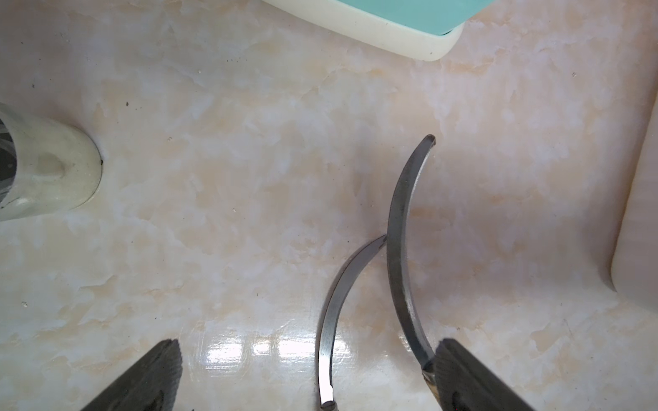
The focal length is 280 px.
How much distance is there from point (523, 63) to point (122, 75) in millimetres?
393

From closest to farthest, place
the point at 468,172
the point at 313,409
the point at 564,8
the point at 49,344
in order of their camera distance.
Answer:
the point at 49,344 < the point at 313,409 < the point at 468,172 < the point at 564,8

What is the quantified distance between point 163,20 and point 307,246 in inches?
8.46

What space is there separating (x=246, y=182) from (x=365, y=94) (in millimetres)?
135

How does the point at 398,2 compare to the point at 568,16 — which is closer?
the point at 398,2

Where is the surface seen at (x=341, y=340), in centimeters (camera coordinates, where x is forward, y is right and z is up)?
(27.5, 1.1, -12.1)

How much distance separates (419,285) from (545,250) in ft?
0.534

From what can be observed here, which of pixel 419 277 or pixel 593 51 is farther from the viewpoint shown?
pixel 593 51

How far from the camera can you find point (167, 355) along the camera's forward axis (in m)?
0.093

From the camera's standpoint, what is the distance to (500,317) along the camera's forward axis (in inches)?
13.00

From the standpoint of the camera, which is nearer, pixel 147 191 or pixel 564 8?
pixel 147 191

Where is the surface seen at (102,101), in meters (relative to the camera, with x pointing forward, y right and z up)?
(0.204, -0.179, 0.077)

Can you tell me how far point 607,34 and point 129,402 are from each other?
522 millimetres

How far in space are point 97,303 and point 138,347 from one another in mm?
48

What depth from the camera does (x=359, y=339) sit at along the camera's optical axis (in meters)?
0.281

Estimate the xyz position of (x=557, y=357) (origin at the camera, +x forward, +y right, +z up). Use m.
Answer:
(0.358, 0.265, -0.167)

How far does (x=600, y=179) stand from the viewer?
1.183ft

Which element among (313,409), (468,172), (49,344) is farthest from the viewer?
(468,172)

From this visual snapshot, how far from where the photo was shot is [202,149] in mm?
228

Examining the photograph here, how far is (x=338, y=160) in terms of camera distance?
264 millimetres

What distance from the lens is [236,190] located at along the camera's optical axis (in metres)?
0.239

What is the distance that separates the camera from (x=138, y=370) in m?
0.079

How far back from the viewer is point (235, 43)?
9.08 inches
